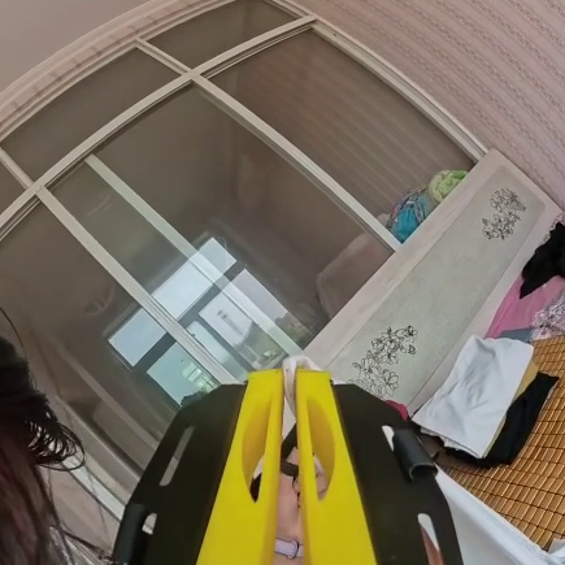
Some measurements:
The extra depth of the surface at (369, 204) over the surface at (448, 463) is 3 feet.
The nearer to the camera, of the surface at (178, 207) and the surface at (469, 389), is the surface at (469, 389).
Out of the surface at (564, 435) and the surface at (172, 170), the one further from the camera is the surface at (172, 170).
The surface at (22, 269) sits 5 feet from the camera.
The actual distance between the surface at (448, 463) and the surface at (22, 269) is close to 6 feet.
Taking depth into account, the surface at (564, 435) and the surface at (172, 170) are 6 feet apart.
